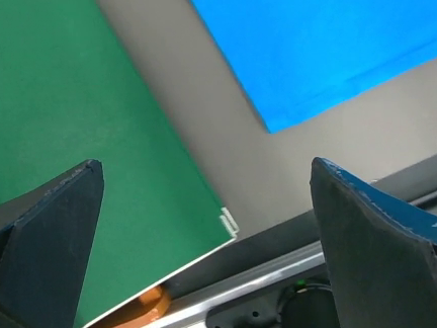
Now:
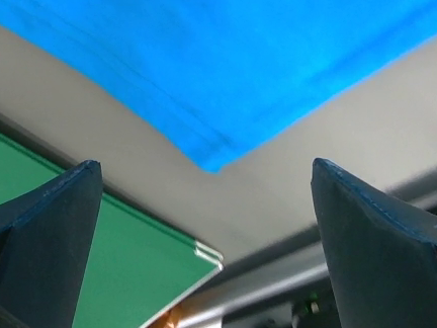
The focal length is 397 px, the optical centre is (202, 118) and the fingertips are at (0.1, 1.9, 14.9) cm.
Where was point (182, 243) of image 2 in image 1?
[214, 204]
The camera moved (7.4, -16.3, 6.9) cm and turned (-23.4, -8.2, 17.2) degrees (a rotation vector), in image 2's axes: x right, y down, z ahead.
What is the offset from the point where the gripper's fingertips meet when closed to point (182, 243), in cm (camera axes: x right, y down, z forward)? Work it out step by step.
Match in image 1: (214, 204)
Lens distortion: small
Corrected for the turn = (214, 204) rotated by (23.4, 8.2, -17.2) degrees = (272, 25)
Parallax in y = 25 - 243 = -218 px
Pixels from centre = 25 - 118 = -93 px
Depth = (focal length · move down - pixels from centre · move ahead) / parallax = (397 · (-16.3) - (-93) · 6.9) / (-218) = (-6471.1 - (-641.7)) / (-218) = -5829.4 / (-218) = 26.7 cm
Right of the camera = (x - centre x) · depth / focal length = (182 - 202) · 26.7 / 397 = -1.3 cm
Down from the camera = (y - centre y) · depth / focal length = (243 - 118) · 26.7 / 397 = 8.4 cm
From the fingertips = (right, down, depth) - fingertips = (-1.3, 8.4, 26.7) - (0.1, 1.9, 14.9) = (-1.4, 6.5, 11.8) cm
Would the fingertips close on that exact spot? no
